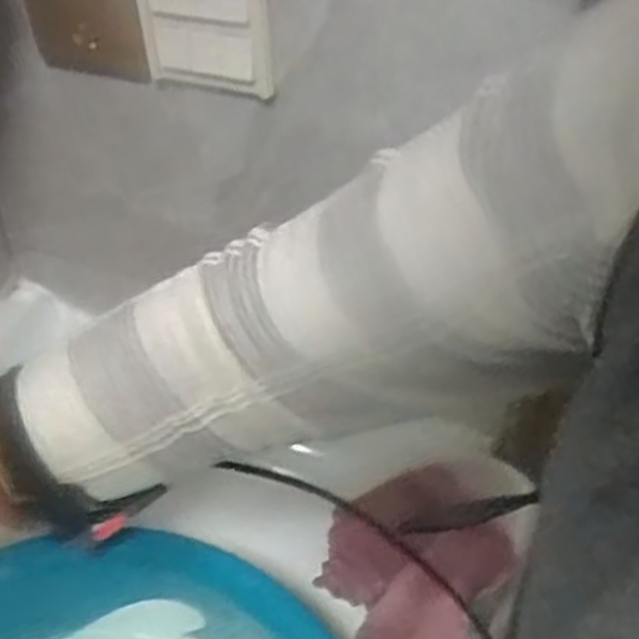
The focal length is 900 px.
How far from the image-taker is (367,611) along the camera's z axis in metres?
0.657

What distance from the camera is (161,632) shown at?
1.918ft

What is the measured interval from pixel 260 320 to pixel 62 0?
11.17 inches

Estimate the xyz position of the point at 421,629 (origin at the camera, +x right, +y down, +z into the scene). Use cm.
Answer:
(6.6, 20.3, 63.2)

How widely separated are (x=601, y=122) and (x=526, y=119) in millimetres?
28

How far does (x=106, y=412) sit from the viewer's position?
41.9 cm

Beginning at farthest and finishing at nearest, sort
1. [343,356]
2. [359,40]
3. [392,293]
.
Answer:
[359,40], [343,356], [392,293]

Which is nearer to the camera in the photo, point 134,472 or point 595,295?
point 595,295

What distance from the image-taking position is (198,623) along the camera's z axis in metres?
0.577

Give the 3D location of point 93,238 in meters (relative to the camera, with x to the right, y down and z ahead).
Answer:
(-0.180, -0.064, 0.703)

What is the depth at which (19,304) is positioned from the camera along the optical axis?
77.9 centimetres

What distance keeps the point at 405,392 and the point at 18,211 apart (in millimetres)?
460

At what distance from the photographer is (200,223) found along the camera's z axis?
0.651 m

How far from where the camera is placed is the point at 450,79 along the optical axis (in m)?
0.490

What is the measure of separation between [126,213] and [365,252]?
372mm

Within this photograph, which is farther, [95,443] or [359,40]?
[359,40]

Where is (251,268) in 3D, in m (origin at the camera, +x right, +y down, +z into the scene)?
(-0.030, -0.022, 0.393)

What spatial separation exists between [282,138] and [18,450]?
0.248 m

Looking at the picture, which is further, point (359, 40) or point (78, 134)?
point (78, 134)

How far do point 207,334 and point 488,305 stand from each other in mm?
144

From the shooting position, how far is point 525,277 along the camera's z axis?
11.25 inches

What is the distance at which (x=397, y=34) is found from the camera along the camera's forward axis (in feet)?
1.581

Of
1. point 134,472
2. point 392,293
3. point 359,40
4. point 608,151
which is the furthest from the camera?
point 359,40
